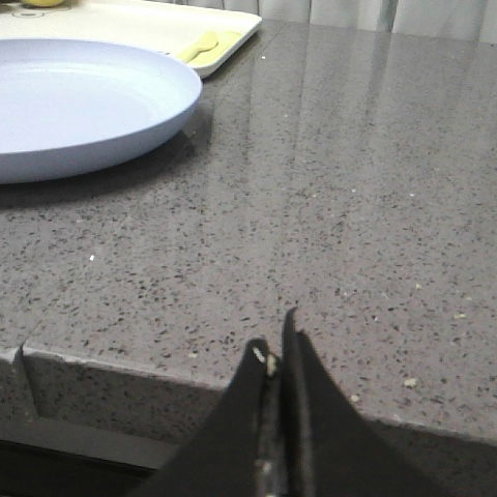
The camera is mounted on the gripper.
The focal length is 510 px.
- Left/right offset of the plate at pixel x=37, y=109 with respect to the end effector?
A. 170 millimeters left
B. 170 millimeters right
- A.
- Question for the scene: gripper goes 400 millimeters ahead in its facing direction — is the plate at pixel x=37, y=109 still beyond it?
A. No
B. Yes
- A.
